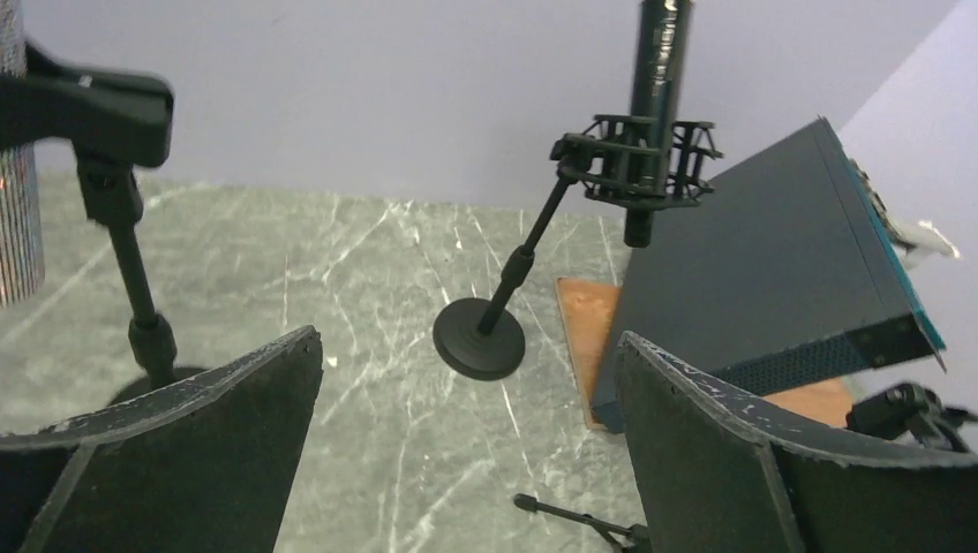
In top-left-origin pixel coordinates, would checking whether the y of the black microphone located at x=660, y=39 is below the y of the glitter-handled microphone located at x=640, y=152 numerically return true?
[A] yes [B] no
A
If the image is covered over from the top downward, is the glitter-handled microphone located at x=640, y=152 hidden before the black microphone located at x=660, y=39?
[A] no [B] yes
A
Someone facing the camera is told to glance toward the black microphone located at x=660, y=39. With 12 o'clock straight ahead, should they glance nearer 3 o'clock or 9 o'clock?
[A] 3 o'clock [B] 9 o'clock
B
